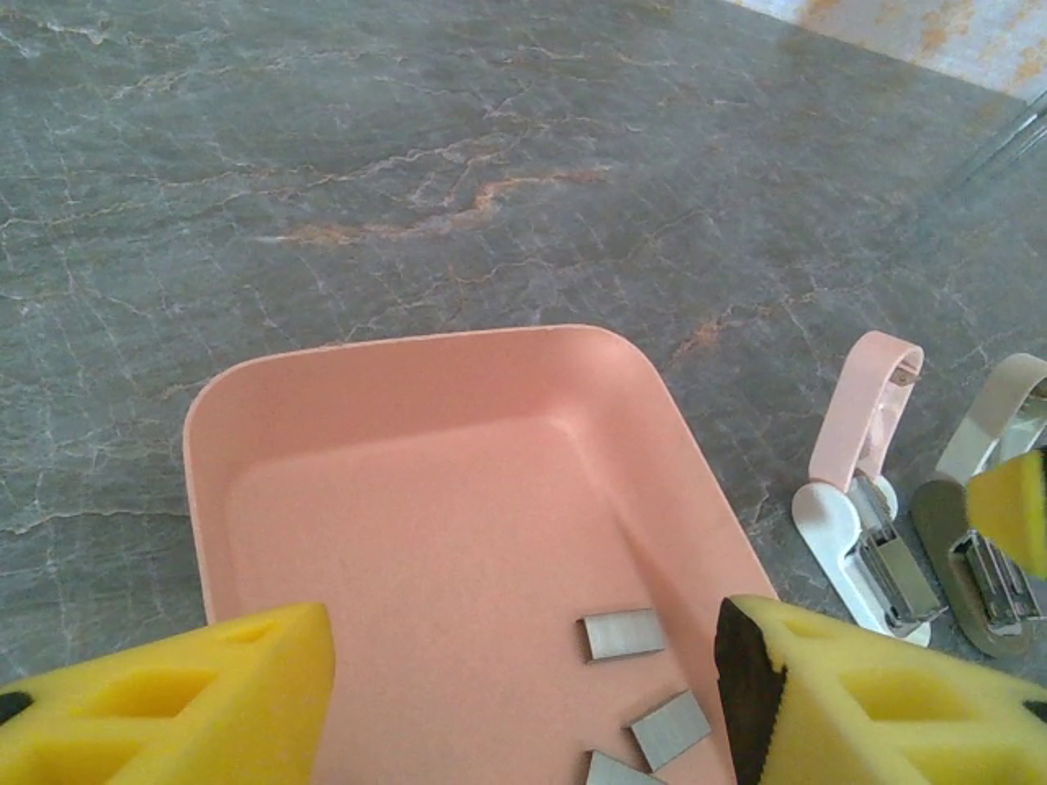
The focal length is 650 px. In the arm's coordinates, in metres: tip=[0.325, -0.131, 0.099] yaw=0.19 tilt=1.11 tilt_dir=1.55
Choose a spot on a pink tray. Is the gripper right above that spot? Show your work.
Pink tray: at (475, 491)
Going straight down, the gripper lands at: (394, 722)
Gap right in the image ≈ 0.018 m
Gap up in the image ≈ 0.066 m
Image right, in the arm's axes = (cos(yaw), sin(yaw)) = (cos(0.19), sin(0.19)) = (0.982, 0.189)
Image up, in the arm's axes = (-sin(yaw), cos(yaw)) = (-0.189, 0.982)
Move = gap right × image right + gap up × image up = 0.018 × (0.982, 0.189) + 0.066 × (-0.189, 0.982) = (0.005, 0.068) m
New position = tip + move = (0.325, -0.131) + (0.005, 0.068) = (0.330, -0.063) m
Length of the move = √(0.005² + 0.068²) = 0.068 m
Lined up (within 0.02 m)? 0.068 ≥ 0.02, so no
